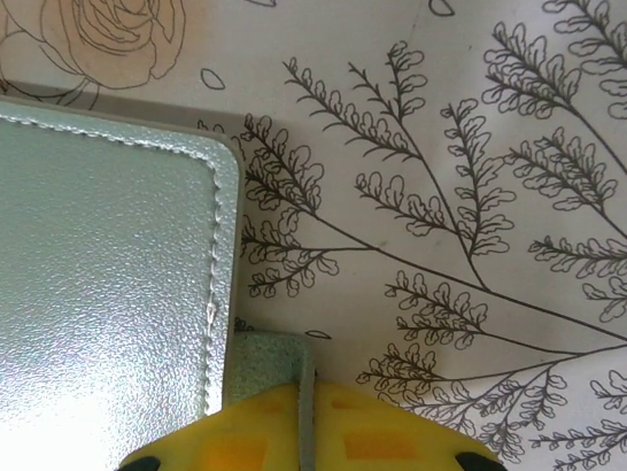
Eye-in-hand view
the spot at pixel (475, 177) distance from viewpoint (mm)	74
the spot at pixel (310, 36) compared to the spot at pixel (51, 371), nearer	spot at pixel (310, 36)
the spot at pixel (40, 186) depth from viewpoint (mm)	79
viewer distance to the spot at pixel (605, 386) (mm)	83
